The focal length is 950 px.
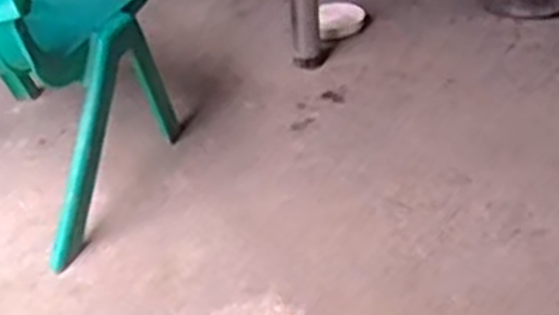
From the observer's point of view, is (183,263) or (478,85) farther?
(478,85)

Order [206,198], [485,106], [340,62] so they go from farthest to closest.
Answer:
[340,62] → [485,106] → [206,198]

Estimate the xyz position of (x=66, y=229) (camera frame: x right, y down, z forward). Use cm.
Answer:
(-28.3, 9.6, 125.8)

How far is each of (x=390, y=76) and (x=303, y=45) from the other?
160mm

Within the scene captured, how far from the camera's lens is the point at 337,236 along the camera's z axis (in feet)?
4.261

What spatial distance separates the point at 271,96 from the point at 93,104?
1.363 feet

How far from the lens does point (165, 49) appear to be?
5.596 feet

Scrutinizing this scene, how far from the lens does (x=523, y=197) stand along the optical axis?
4.375 ft

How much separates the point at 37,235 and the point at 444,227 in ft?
1.856

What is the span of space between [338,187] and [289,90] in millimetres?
287

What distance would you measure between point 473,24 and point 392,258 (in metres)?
0.672

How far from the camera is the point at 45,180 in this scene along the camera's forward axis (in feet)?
4.694

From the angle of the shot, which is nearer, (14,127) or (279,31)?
(14,127)

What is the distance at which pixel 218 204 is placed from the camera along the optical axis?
137.1 centimetres

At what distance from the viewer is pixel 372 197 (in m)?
1.370

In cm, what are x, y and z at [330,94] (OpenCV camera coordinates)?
(8.6, -10.6, 160.5)

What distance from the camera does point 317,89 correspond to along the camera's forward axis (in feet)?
5.313

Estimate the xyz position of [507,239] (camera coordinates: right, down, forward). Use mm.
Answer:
(302, 108, 1282)

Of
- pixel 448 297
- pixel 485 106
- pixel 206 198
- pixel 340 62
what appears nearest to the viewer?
pixel 448 297

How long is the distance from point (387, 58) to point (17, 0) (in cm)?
77.6

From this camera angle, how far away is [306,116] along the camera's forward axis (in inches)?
61.03

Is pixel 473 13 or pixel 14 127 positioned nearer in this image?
pixel 14 127

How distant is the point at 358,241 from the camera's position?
1.292 metres
